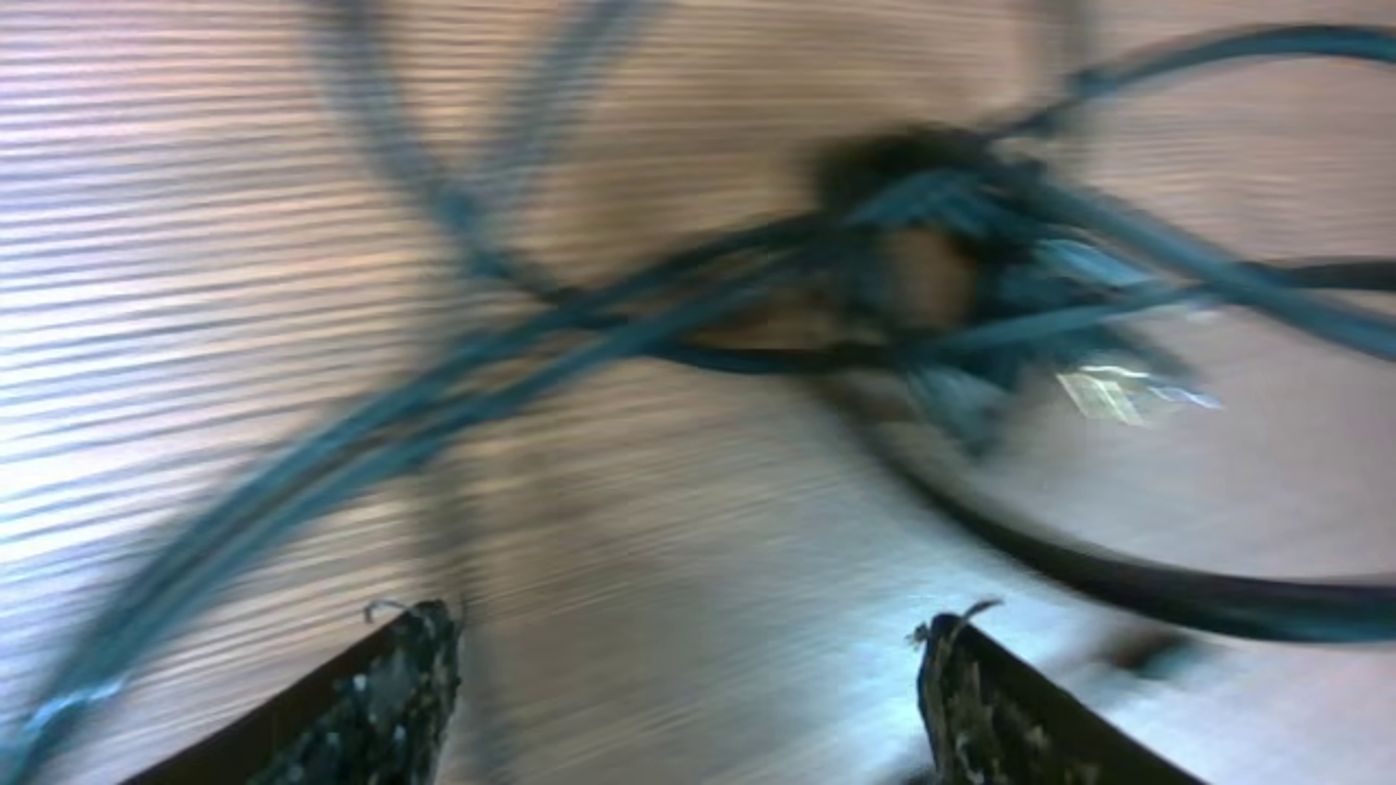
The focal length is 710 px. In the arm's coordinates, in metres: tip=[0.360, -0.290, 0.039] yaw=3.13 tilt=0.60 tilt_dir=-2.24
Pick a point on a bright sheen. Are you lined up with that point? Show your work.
Bright sheen: pixel (131, 328)
Spot straight below the gripper: (596, 563)
Offset right in the picture ≈ -0.076 m
Offset up in the picture ≈ 0.044 m
Picture right, in the arm's axes = (cos(yaw), sin(yaw)) = (cos(3.13), sin(3.13)) = (-1.000, 0.012)
Picture up, in the arm's axes = (-sin(yaw), cos(yaw)) = (-0.012, -1.000)
Move = offset right * picture right + offset up * picture up = -0.076 * (-1.000, 0.012) + 0.044 * (-0.012, -1.000) = (0.075, -0.045) m
New position = tip + move = (0.360, -0.290) + (0.075, -0.045) = (0.435, -0.335) m
Distance to move = sqrt(0.075^2 + (-0.045)^2) = 0.087 m
Lined up (within 0.02 m)? 0.087 >= 0.02, so no
